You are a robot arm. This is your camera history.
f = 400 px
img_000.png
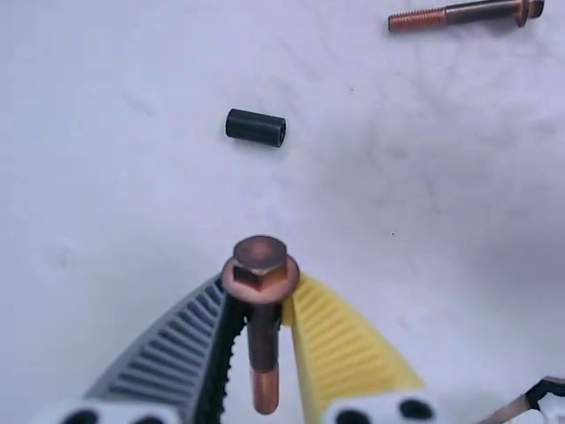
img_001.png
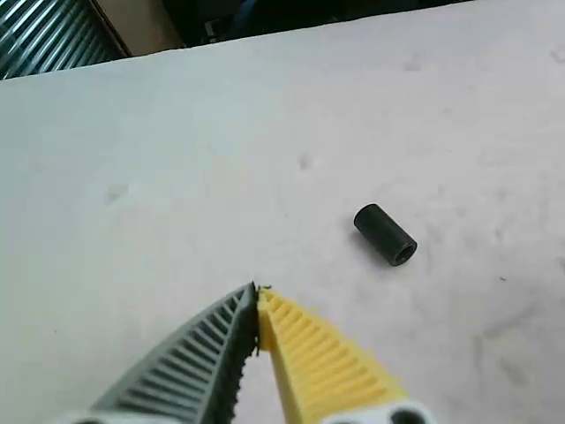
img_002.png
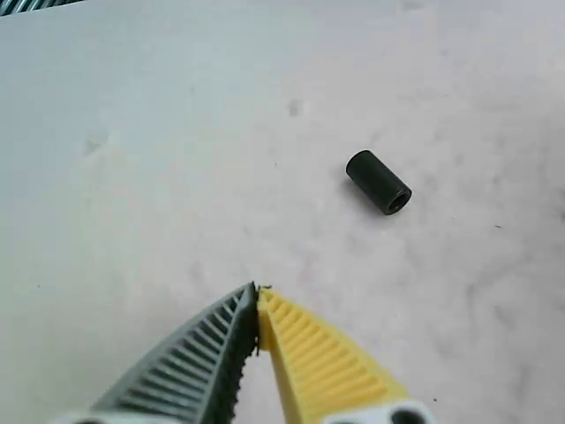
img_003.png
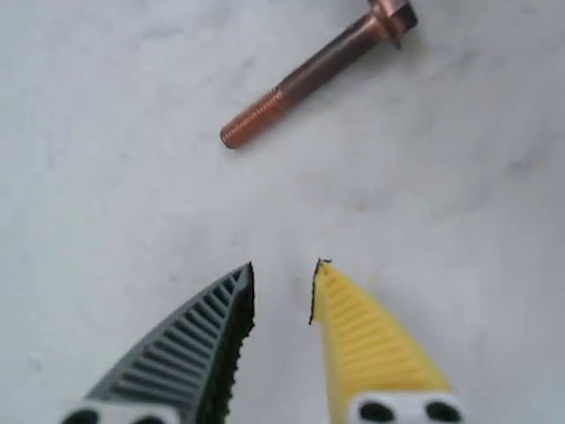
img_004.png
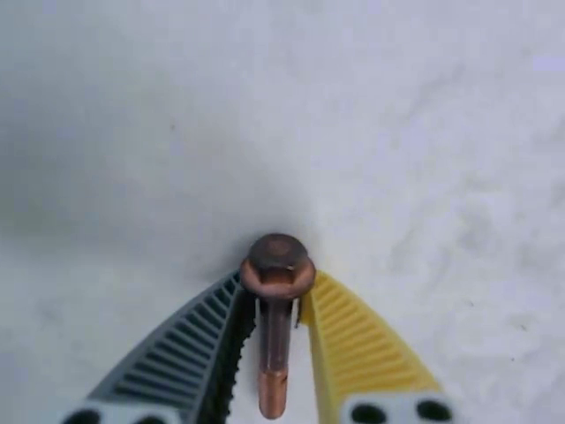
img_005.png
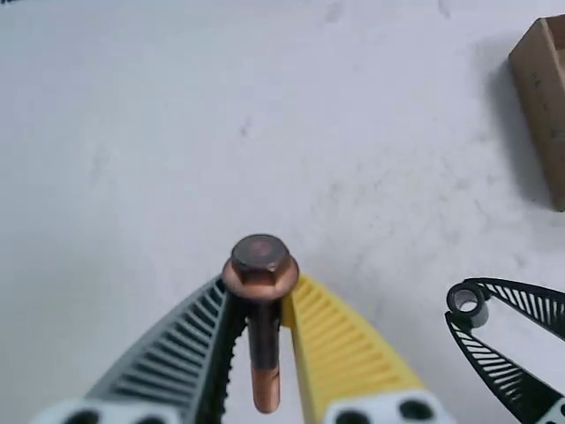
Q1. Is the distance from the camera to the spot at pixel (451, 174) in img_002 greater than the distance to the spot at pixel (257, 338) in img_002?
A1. Yes.

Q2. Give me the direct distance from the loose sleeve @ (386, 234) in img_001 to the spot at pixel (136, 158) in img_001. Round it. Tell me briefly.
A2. Somewhere around 0.21 meters.

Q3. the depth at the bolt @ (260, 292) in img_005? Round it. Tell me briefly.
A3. Looks like 0.11 meters.

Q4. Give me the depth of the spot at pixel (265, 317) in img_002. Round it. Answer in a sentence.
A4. The depth is 0.12 meters.

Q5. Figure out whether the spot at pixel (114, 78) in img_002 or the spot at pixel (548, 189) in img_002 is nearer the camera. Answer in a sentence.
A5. That would be the spot at pixel (548, 189) in img_002.

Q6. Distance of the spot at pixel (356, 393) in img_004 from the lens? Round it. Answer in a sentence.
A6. I'd estimate 0.08 meters.

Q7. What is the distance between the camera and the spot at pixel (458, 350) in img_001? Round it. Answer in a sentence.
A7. It's about 0.18 meters away.

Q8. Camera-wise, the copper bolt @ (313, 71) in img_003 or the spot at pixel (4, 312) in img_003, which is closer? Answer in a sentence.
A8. Pretty sure it's the copper bolt @ (313, 71) in img_003.

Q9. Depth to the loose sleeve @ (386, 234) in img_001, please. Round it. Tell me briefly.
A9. 0.21 meters from the camera.

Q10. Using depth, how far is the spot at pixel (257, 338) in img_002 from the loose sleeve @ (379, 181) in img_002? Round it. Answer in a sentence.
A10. That's roughly 0.11 meters.

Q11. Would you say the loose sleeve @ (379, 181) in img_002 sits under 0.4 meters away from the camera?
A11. Yes.

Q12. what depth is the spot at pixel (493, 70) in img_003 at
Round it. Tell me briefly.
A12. Approximately 0.13 meters.

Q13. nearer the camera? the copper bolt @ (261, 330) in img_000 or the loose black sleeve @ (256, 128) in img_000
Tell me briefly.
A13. Closer: the copper bolt

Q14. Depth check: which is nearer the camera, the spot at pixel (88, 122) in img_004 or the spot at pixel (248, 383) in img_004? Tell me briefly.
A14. The spot at pixel (88, 122) in img_004.

